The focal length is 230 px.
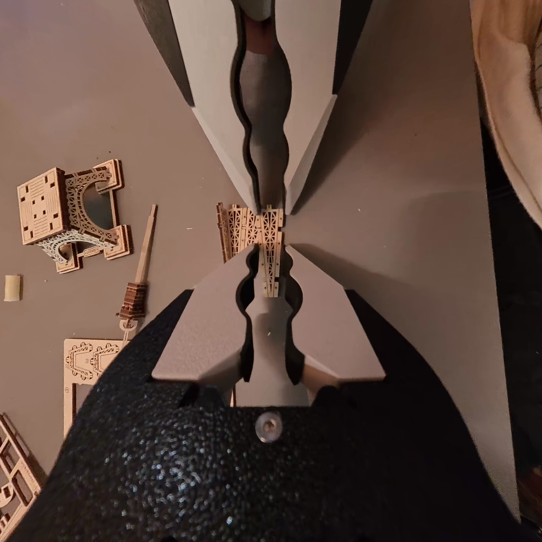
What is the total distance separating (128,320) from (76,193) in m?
0.105

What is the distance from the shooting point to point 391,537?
0.037m

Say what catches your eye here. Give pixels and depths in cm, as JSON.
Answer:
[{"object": "grey table", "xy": [381, 205], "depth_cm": 13.9}, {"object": "tapered wooden lattice panel", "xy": [270, 234], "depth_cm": 15.5}, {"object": "small pale block", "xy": [13, 287], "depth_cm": 22.2}, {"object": "dark brown collar", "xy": [133, 301], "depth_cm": 17.6}]

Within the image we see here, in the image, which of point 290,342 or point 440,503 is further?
point 290,342

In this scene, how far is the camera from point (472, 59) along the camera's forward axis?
0.128 metres

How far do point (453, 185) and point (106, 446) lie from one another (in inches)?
7.17

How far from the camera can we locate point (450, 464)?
0.048m

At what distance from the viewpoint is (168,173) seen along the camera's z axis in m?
0.184

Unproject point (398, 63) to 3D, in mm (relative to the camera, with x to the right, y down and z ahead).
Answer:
(77, -126, 138)

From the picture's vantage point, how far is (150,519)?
0.038m

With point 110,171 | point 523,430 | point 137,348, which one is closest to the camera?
point 137,348

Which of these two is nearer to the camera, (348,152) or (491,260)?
(491,260)

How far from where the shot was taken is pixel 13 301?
230 millimetres

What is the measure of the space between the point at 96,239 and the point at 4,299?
14.0 cm

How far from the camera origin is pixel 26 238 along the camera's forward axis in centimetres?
17.4

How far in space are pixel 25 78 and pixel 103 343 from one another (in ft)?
0.947

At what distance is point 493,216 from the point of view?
0.519 feet

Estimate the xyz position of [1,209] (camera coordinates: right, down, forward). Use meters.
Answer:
(-0.285, -0.065, 0.241)
